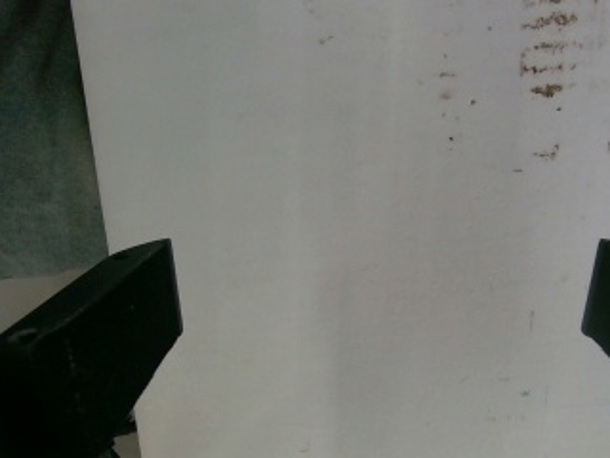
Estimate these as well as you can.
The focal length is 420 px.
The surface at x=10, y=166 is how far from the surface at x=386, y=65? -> Around 25.9 cm.
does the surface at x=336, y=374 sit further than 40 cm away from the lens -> No.
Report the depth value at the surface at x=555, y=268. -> Around 22.5 cm.
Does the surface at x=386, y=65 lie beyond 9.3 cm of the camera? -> Yes.
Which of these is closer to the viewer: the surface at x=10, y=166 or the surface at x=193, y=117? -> The surface at x=193, y=117.
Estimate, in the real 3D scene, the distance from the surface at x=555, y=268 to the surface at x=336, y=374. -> Around 14.1 cm.
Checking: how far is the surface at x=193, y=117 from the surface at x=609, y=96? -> Around 21.9 cm.
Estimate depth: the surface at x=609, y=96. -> Around 20.4 cm.
